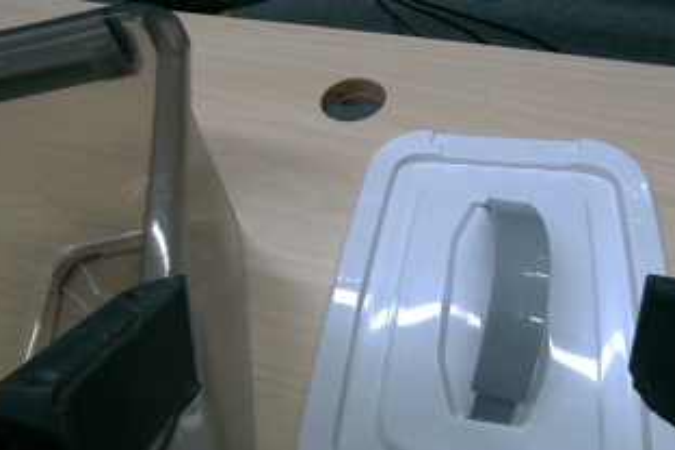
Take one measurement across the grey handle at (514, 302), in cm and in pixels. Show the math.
Real size ≈ 11.0 cm
Endpoints: (504, 423), (523, 203)
Size in the image = sqrt((523 - 504)^2 + (423 - 203)^2) = 221 px
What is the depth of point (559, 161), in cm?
28.5
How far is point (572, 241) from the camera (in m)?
0.26
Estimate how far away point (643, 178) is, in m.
0.27
